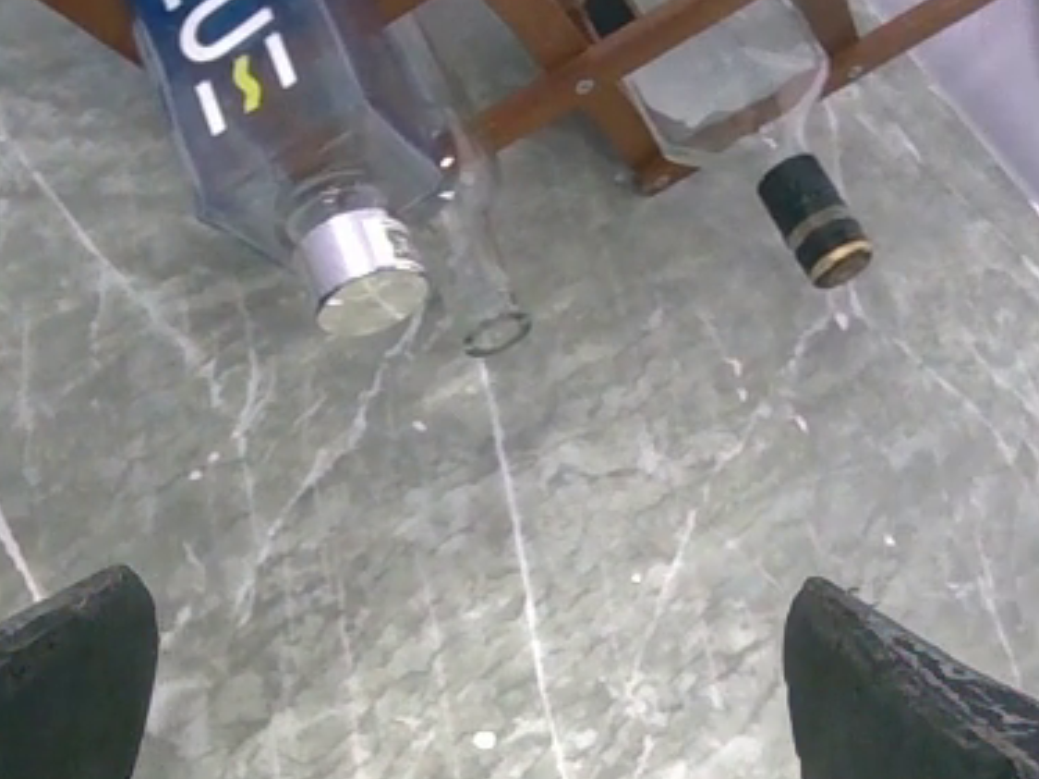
Is the silver cap at (x=358, y=261) skinnier than 20 mm?
A. Yes B. No

B

Looking at the frame, which way is the blue bottle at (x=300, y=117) from the silver cap at (x=358, y=261), up or down?
A. down B. up

B

To sit in the horizontal centre of the image, should the blue bottle move right or left?
A. right B. left

A

